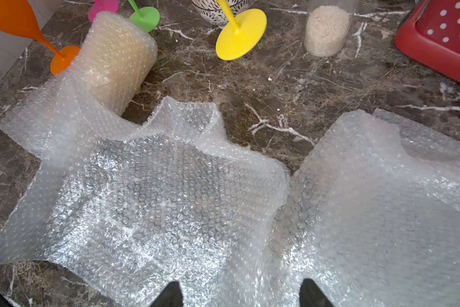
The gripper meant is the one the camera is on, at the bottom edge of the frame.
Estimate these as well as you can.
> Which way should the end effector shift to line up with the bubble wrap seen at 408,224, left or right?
right
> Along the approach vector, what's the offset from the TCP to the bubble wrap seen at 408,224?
About 5.4 in.
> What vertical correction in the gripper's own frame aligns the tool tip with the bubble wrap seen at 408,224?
3.0 in down.
